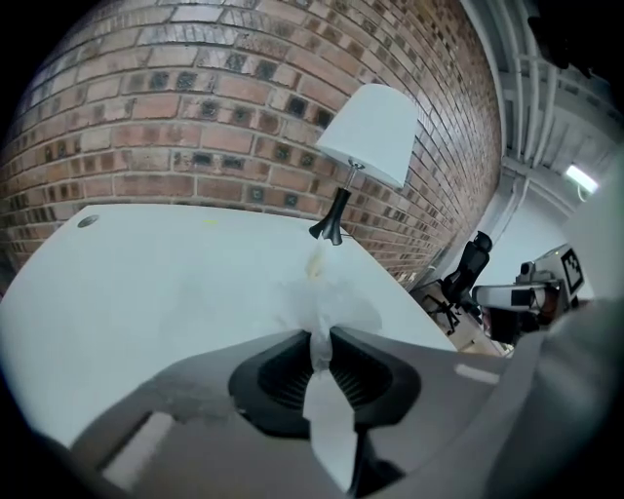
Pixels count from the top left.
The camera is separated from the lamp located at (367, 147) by 209 mm.
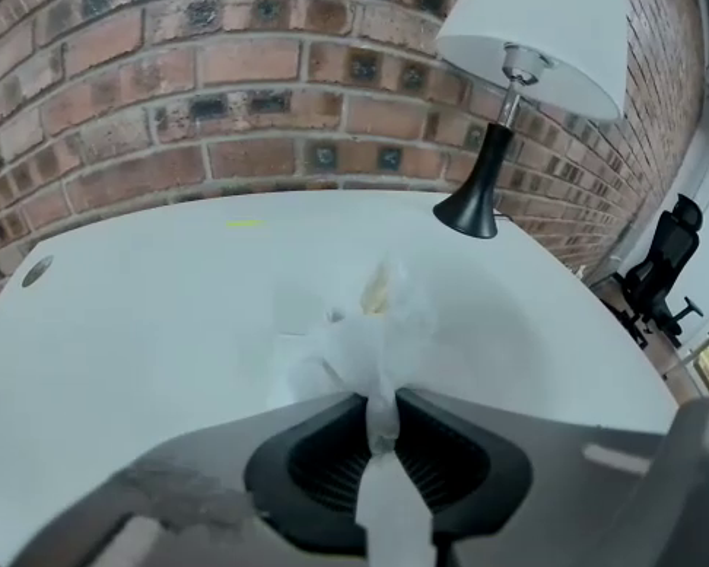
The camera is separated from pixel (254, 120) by 223 mm.
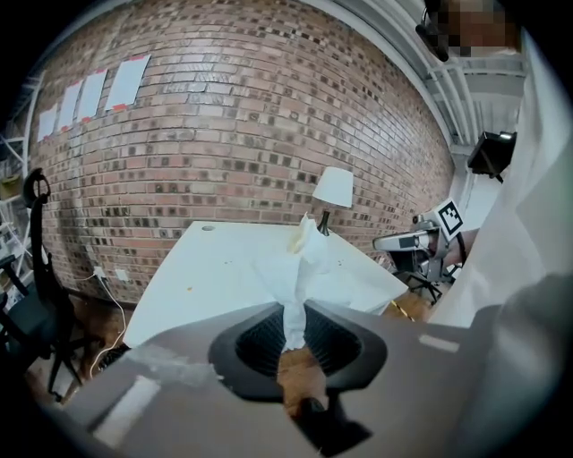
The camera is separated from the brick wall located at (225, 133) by 503 mm.
